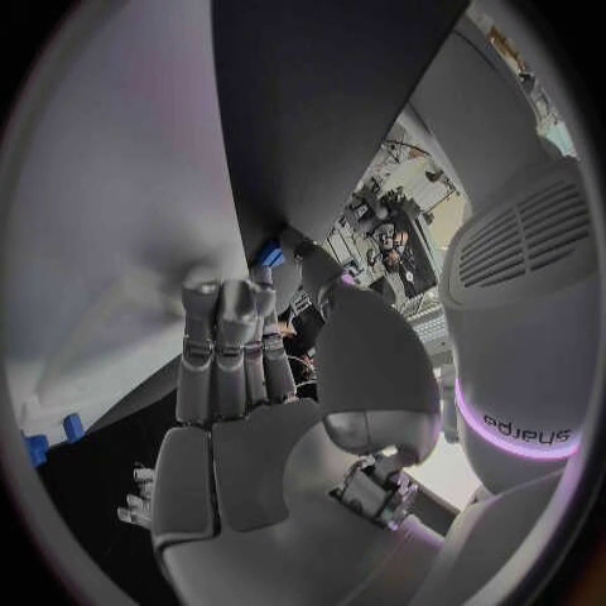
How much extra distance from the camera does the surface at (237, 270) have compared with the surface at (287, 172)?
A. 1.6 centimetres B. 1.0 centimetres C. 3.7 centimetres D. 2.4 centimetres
C
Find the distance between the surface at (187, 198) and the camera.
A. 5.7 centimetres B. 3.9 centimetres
B
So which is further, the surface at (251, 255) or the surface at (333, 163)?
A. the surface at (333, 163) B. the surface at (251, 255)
B
